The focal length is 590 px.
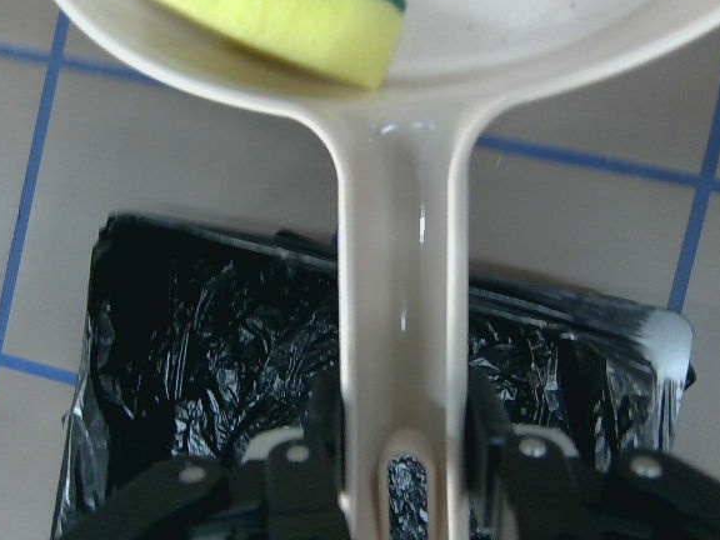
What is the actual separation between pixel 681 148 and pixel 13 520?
0.537 metres

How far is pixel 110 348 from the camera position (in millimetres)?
391

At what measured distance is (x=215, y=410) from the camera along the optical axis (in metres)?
0.386

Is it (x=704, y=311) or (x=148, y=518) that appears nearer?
(x=148, y=518)

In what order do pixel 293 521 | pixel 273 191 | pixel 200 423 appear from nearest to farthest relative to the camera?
1. pixel 293 521
2. pixel 200 423
3. pixel 273 191

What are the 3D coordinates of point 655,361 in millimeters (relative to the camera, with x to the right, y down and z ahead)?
(179, 56, 354)

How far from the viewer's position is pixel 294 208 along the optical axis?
1.358ft

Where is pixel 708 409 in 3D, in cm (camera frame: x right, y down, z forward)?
(23.4, 9.4, 39.1)

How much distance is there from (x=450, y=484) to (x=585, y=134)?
0.327m

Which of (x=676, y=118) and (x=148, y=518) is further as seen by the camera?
(x=676, y=118)

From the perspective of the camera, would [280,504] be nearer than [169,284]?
Yes

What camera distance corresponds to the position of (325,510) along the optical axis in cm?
9.2

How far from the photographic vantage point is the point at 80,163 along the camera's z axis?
1.388 feet

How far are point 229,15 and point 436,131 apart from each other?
0.060 m

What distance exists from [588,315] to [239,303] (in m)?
0.223

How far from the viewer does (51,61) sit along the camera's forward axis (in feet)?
1.400

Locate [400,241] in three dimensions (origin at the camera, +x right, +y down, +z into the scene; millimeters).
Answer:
(10, -7, 151)

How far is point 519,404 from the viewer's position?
1.193ft

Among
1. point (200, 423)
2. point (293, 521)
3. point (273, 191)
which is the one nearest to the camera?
point (293, 521)

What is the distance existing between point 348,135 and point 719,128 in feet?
1.172

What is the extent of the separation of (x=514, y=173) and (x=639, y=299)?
0.120 m

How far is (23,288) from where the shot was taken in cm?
42.2

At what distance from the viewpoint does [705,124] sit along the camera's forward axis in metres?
0.398
